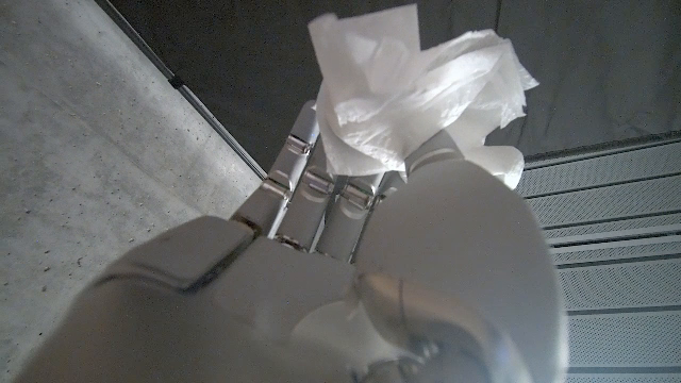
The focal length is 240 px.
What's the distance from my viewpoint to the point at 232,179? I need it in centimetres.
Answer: 80.6
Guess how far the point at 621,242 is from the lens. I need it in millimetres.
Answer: 904
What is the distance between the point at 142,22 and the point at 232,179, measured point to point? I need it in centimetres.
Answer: 41.9
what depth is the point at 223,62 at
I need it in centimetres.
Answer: 55.2
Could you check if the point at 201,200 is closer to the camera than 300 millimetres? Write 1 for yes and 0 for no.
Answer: 0
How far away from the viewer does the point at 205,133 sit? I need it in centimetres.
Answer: 71.5
